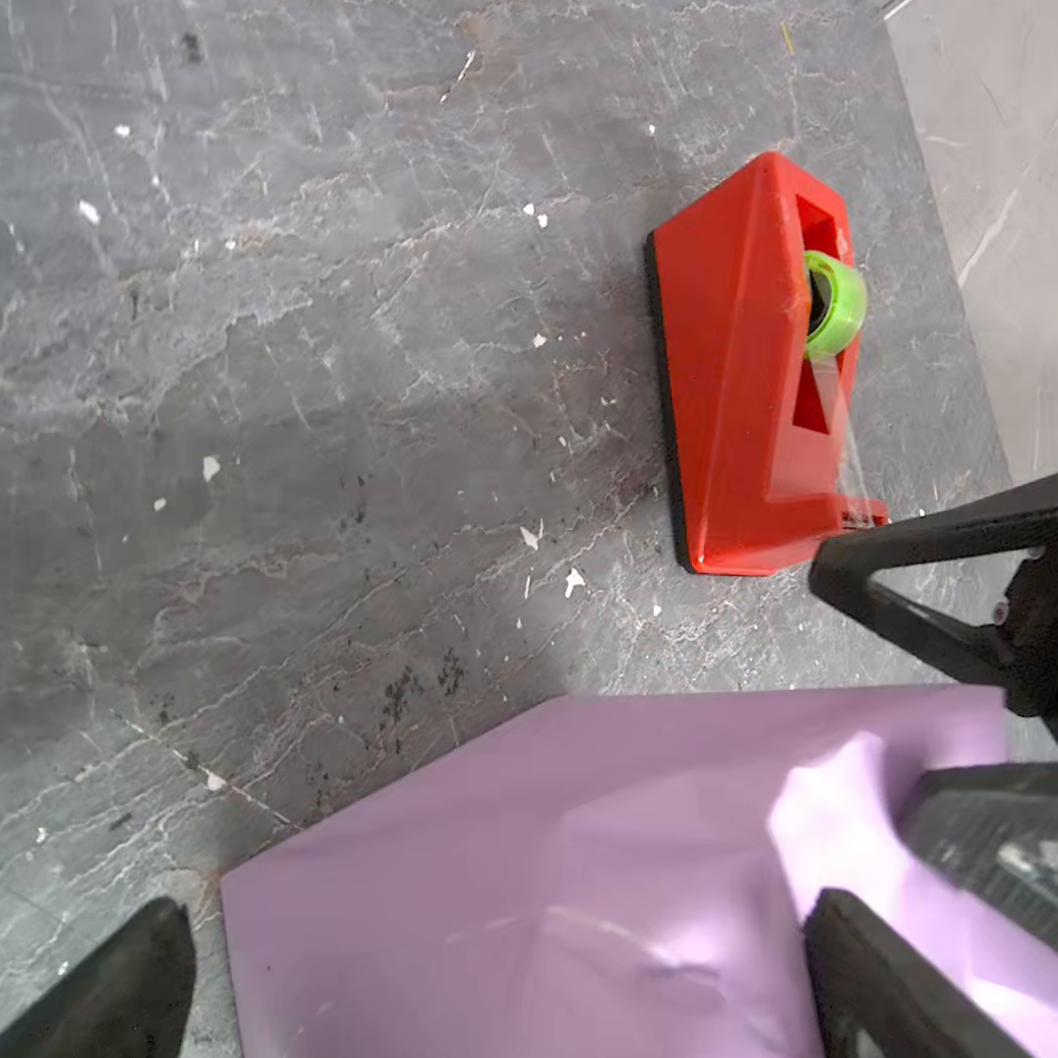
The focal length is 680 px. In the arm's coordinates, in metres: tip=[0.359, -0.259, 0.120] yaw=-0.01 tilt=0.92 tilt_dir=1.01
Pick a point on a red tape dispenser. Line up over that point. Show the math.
Red tape dispenser: pixel (742, 397)
Spot straight below the gripper: (492, 947)
Offset right in the image: about 0.163 m
Offset up in the image: about 0.154 m
Image right, in the arm's axes = (cos(yaw), sin(yaw)) = (cos(-0.01), sin(-0.01)) = (1.000, -0.010)
Image up, in the arm's axes = (-sin(yaw), cos(yaw)) = (0.010, 1.000)
Move = offset right * image right + offset up * image up = 0.163 * (1.000, -0.010) + 0.154 * (0.010, 1.000) = (0.165, 0.152) m
New position = tip + move = (0.359, -0.259) + (0.165, 0.152) = (0.524, -0.107) m
Distance to move = sqrt(0.165^2 + 0.152^2) = 0.224 m
Lined up before moving (within 0.02 m)? 0.224 >= 0.02, so no
